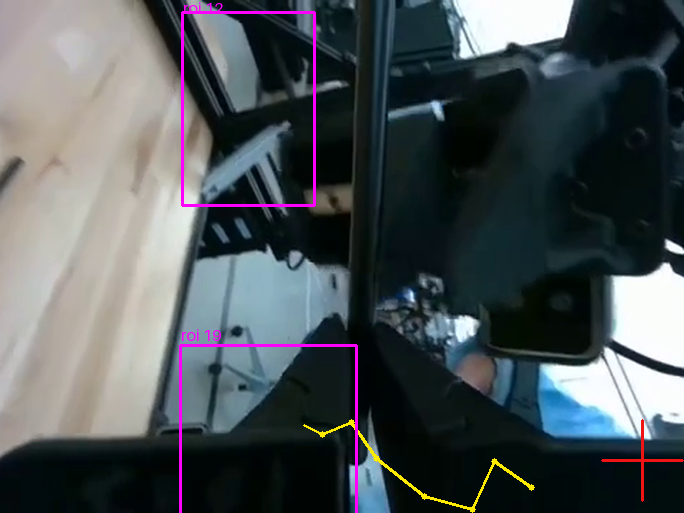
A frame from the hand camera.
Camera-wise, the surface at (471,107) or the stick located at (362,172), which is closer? the stick located at (362,172)
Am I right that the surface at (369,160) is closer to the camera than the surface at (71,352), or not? yep
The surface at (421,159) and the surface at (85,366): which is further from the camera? The surface at (85,366) is further away.
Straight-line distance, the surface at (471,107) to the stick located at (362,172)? About 8.5 centimetres, straight-line.
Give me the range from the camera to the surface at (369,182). 9.3 centimetres from the camera.
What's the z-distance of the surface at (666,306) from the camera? 295.7 centimetres from the camera.
